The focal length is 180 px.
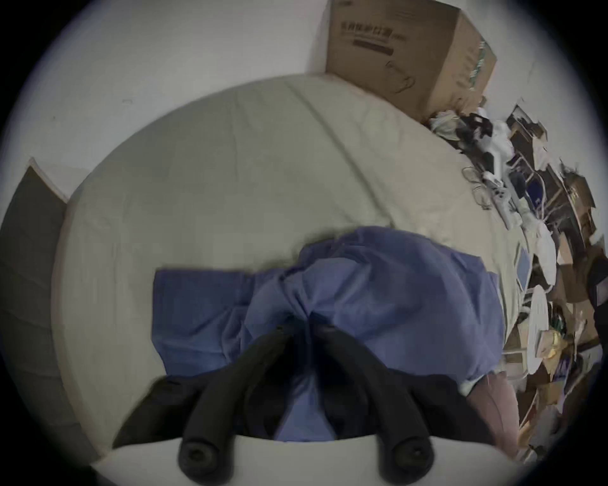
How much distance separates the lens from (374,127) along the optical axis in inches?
14.76

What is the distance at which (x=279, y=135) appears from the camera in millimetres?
340

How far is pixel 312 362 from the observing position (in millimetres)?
87

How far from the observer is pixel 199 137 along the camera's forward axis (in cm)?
35.1

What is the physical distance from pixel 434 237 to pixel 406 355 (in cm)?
19.3

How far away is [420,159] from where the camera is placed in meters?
0.334

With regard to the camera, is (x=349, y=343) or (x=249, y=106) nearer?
(x=349, y=343)

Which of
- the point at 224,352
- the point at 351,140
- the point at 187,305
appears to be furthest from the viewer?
the point at 351,140

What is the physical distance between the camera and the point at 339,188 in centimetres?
27.8

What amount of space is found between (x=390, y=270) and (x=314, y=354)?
0.467 feet

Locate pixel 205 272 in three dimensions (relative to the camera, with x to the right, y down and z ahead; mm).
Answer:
(-130, 38, 212)

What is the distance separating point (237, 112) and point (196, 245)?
0.414 m

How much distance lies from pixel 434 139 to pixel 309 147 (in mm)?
416

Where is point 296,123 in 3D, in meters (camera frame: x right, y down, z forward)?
(-0.017, -0.282, 0.363)

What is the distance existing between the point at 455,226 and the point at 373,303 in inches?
9.75

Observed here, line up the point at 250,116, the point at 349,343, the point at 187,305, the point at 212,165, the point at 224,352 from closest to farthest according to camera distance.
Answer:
the point at 349,343, the point at 224,352, the point at 187,305, the point at 212,165, the point at 250,116

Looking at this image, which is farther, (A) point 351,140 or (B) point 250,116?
(B) point 250,116

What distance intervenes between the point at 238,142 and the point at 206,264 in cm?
27.1

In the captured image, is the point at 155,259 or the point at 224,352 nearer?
the point at 224,352

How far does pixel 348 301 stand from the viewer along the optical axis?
0.169 metres

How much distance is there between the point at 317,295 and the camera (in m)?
0.157

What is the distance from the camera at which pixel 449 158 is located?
0.359 metres

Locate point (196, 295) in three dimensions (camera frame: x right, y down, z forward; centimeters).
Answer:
(-13.5, 6.5, 19.5)
